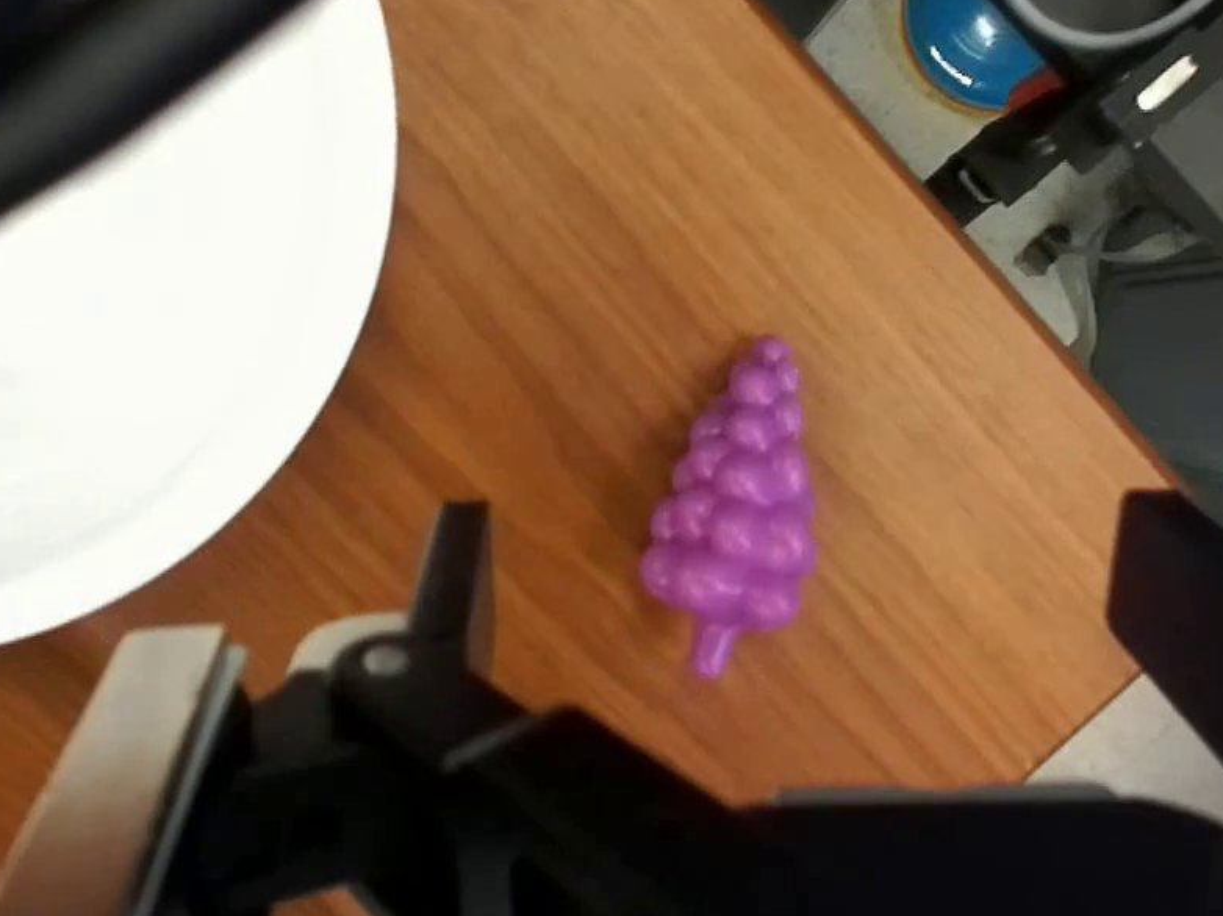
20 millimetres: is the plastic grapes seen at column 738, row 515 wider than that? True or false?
True
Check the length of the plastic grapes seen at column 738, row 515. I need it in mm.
77
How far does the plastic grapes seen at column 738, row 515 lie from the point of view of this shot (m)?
0.277
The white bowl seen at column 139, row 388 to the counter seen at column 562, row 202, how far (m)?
0.116
